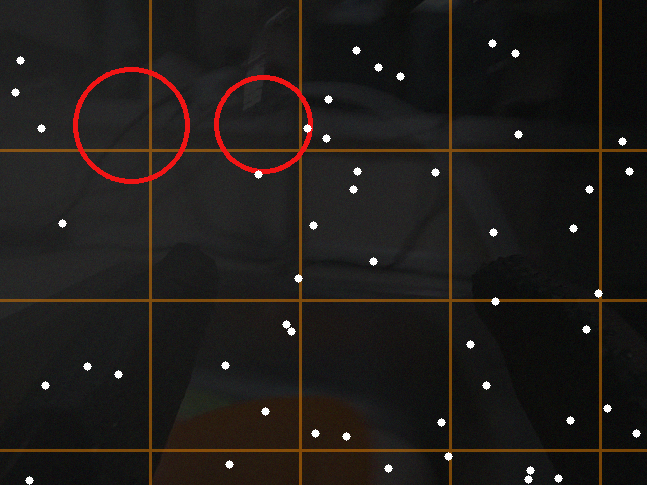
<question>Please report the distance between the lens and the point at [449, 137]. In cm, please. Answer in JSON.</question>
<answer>{"value_cm": 52.0}</answer>
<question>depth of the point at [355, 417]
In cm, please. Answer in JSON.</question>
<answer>{"value_cm": 42.5}</answer>
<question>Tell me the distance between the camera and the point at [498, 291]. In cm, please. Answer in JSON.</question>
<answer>{"value_cm": 8.9}</answer>
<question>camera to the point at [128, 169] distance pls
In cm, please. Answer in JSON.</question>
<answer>{"value_cm": 63.7}</answer>
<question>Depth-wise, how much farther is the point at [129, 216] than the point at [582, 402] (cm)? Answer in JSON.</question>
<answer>{"value_cm": 59.6}</answer>
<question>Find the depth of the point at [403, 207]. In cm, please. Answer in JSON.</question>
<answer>{"value_cm": 58.2}</answer>
